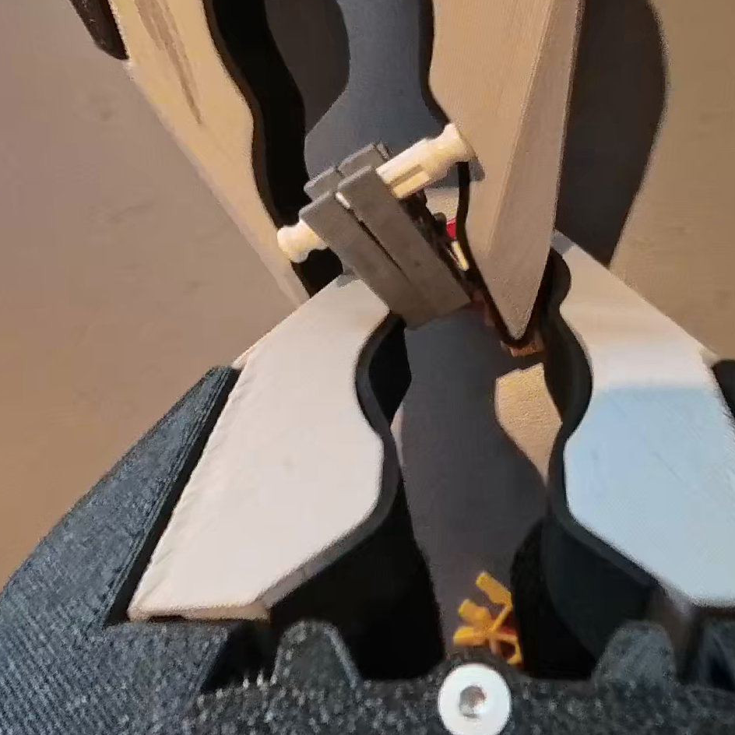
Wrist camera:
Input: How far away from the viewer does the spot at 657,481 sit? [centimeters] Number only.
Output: 7.2
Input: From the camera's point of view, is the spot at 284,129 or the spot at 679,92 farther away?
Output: spot at 679,92
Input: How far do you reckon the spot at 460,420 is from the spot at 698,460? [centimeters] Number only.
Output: 8.8
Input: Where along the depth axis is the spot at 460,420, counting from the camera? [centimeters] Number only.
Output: 15.9
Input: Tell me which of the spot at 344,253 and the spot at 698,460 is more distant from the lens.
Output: spot at 344,253
